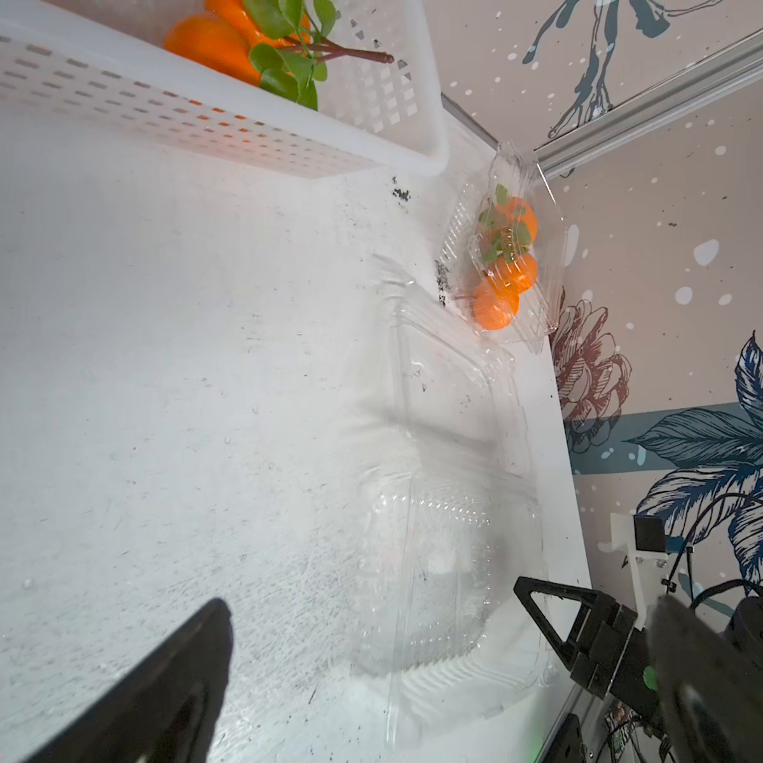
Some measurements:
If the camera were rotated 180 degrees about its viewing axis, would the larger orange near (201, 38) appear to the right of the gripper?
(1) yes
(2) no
(1)
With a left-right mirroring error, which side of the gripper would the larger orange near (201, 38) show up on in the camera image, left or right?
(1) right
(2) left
(1)
